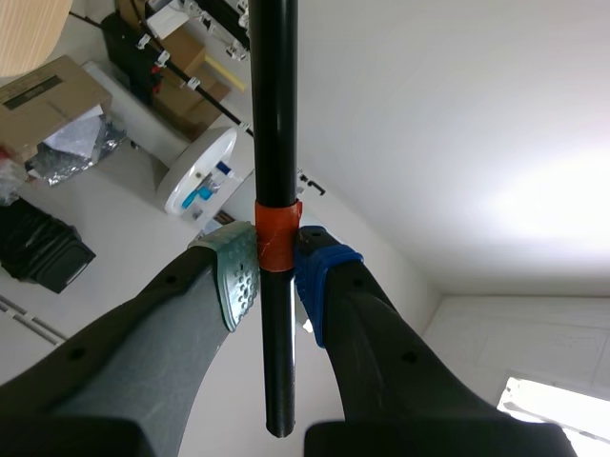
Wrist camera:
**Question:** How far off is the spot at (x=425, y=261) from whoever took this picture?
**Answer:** 2.47 meters

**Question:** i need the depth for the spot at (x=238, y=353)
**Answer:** 2.16 meters

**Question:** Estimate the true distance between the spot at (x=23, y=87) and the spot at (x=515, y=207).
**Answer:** 2.12 meters

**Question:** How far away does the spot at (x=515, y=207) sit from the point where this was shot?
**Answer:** 1.57 meters

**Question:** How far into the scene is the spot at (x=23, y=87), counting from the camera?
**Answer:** 1.52 meters

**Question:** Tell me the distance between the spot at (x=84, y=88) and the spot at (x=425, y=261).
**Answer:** 2.13 meters

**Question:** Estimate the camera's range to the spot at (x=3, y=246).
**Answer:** 1.62 meters

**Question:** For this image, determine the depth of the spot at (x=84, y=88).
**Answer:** 1.64 meters

